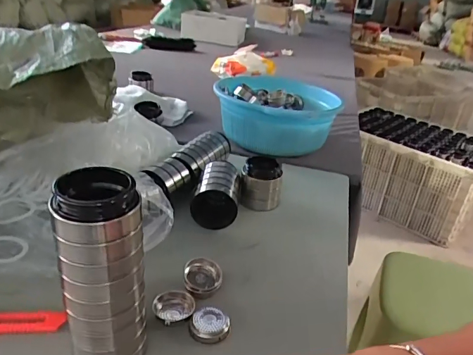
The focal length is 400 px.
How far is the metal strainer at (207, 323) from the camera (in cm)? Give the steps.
Opposite edges: (188, 325), (230, 325)
Real size ≈ 4.5 cm
Apparent size = 230 − 188 = 42 px
Depth = focal length × real size / apparent size = 400 × 4.5 / 42 = 42.9 cm
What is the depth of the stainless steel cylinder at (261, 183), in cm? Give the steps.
Opposite edges: (262, 155), (262, 211)
Real size ≈ 9.4 cm
Apparent size = 211 − 155 = 56 px
Depth = focal length × real size / apparent size = 400 × 9.4 / 56 = 67.1 cm
